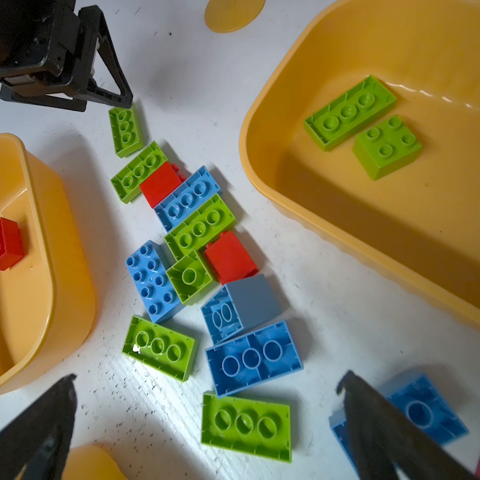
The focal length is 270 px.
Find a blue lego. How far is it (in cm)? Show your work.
Position in the image: (200, 187)
Opposite edges: (160, 220), (212, 176)
Span in the image = √((212 − 160)² + (220 − 176)²) = 68 px
Actual span ≈ 6.5 cm
Depth = focal length × actual span ÷ span in the image = 270 × 6.5 ÷ 68 = 25.8 cm
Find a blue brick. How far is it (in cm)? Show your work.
Position in the image: (253, 359)
Opposite edges: (211, 373), (293, 344)
Span in the image = √((293 − 211)² + (373 − 344)²) = 87 px
Actual span ≈ 6.3 cm
Depth = focal length × actual span ÷ span in the image = 270 × 6.3 ÷ 87 = 19.6 cm
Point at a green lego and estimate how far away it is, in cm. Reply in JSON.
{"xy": [368, 101], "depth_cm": 22.3}
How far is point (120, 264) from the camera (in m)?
0.276
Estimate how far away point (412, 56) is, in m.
0.204
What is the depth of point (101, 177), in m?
0.318
